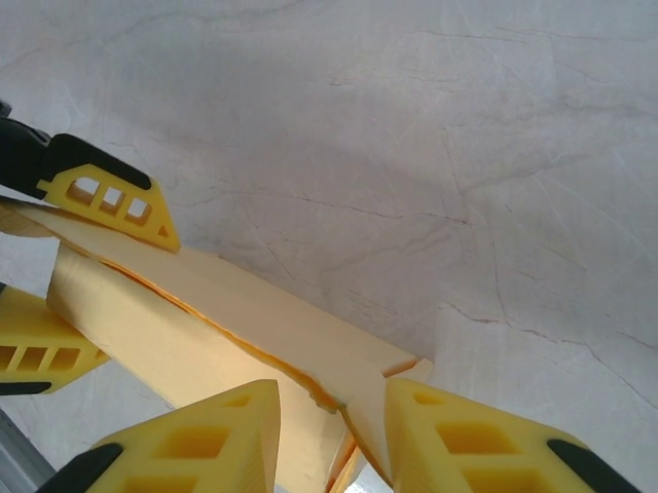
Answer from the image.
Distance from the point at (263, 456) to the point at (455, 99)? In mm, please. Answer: About 224 millimetres
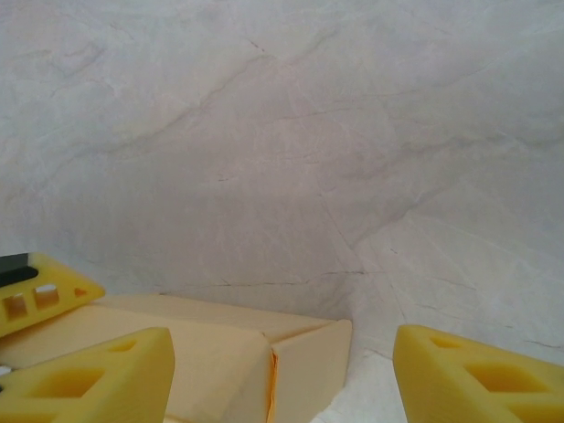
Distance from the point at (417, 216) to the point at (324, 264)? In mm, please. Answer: About 65 millimetres
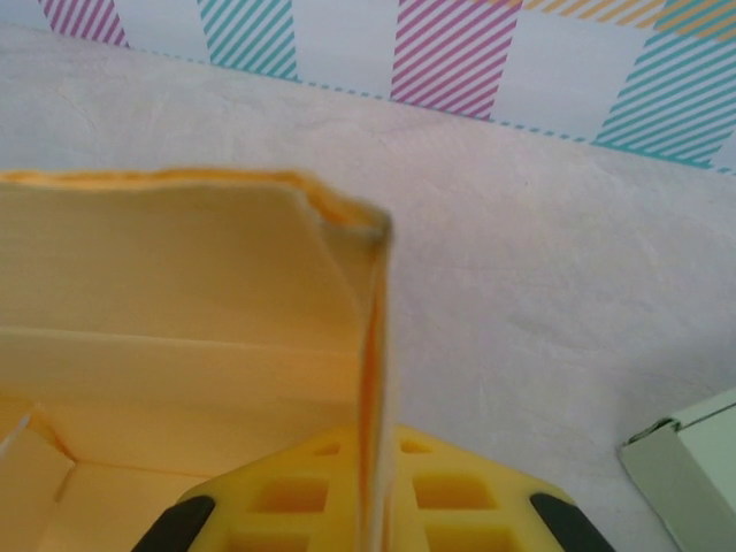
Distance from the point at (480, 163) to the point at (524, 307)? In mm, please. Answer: About 126 millimetres
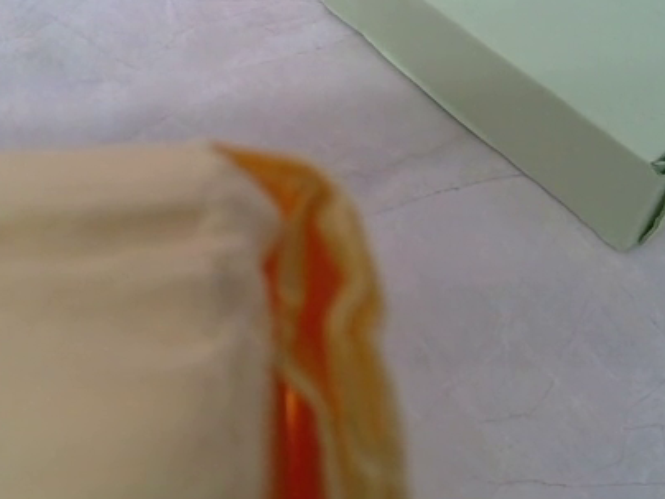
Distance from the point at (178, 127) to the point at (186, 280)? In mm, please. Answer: About 79 millimetres
